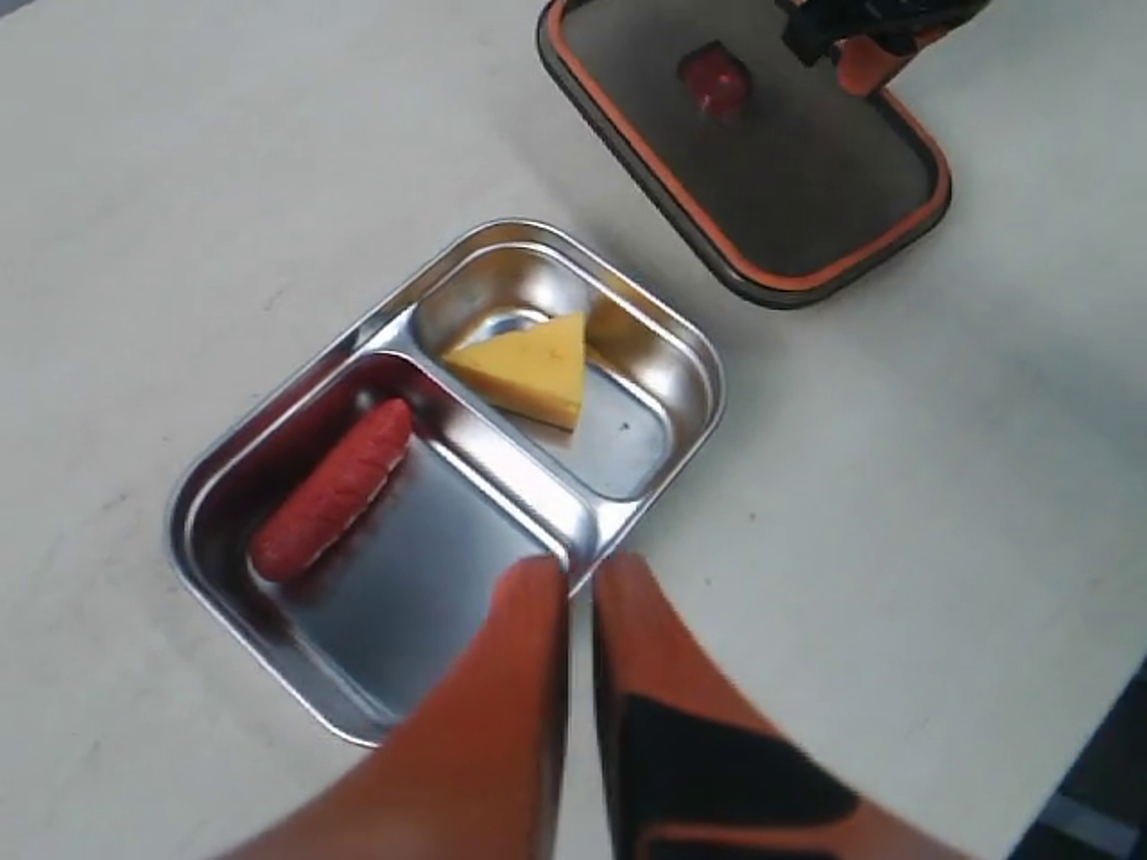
The lid is the target; the vertical direction the sausage needs to travel in the image is up.
In the image, the lid is, relative to the sausage, on the right.
